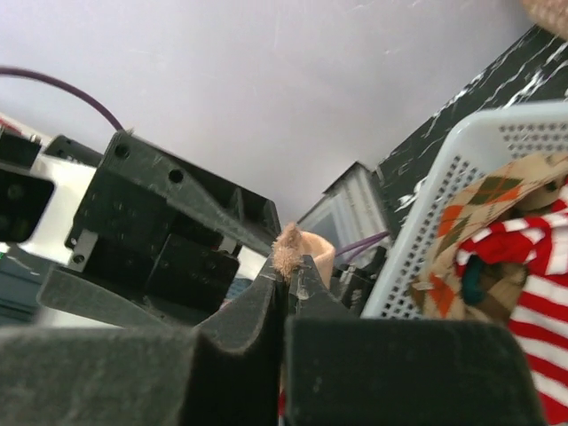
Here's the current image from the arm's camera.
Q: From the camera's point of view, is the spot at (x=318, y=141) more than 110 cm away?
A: nope
